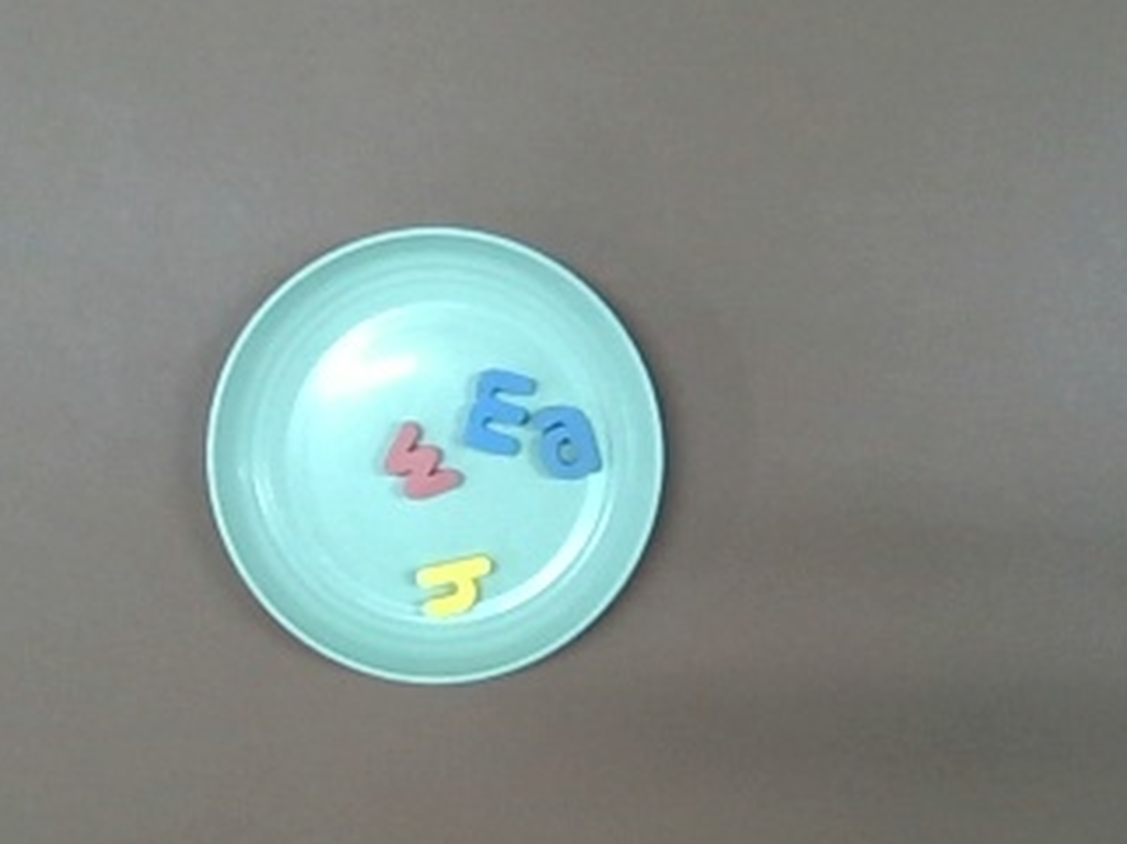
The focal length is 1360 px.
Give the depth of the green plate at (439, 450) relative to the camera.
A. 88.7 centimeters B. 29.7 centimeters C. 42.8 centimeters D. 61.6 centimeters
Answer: D
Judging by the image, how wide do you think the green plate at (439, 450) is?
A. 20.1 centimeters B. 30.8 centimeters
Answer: A
